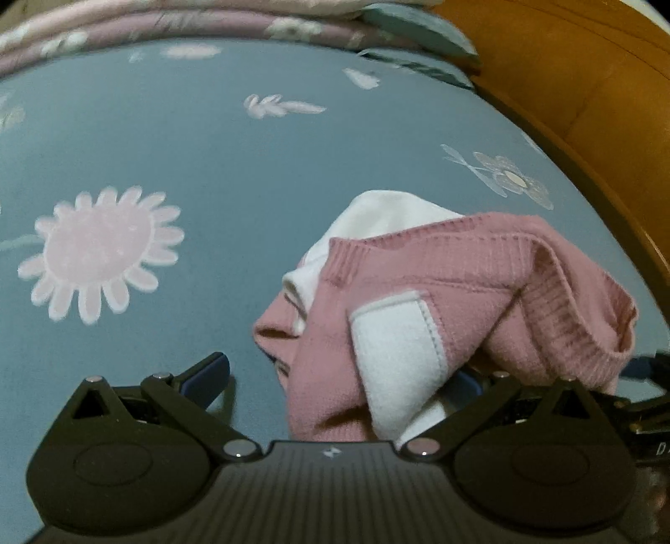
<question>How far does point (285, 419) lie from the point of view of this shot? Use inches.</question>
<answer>6.1 inches</answer>
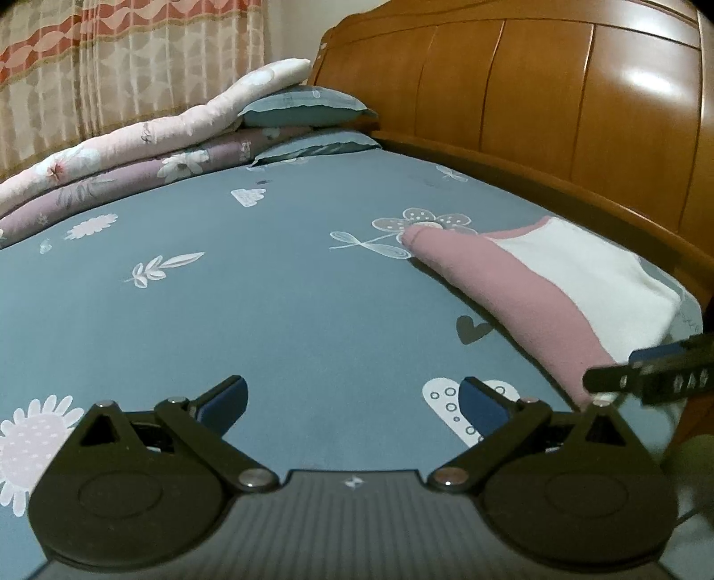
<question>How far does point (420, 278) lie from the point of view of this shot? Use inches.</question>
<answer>15.0 inches</answer>
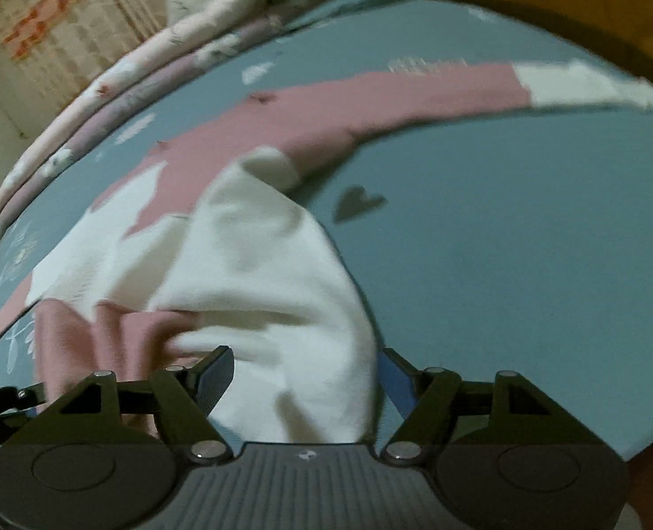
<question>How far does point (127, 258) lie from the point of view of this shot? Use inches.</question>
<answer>10.6 inches</answer>
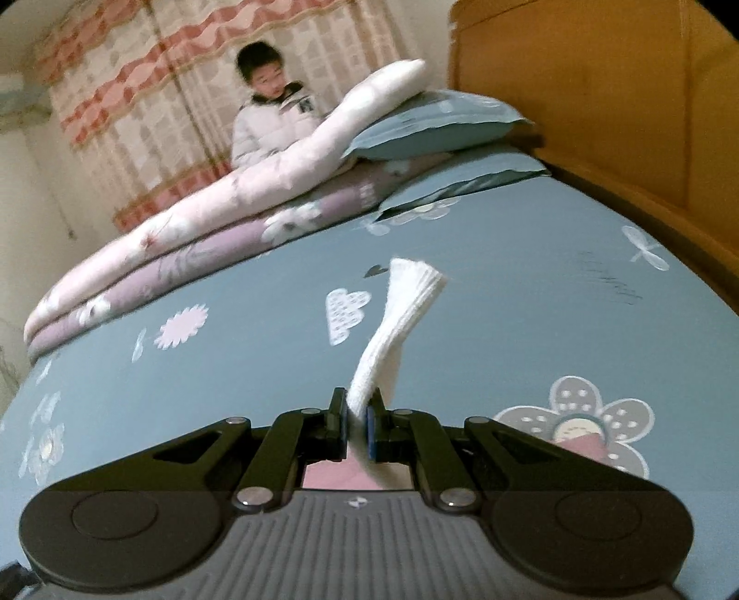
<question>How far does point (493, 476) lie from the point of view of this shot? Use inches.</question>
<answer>2.6 inches</answer>
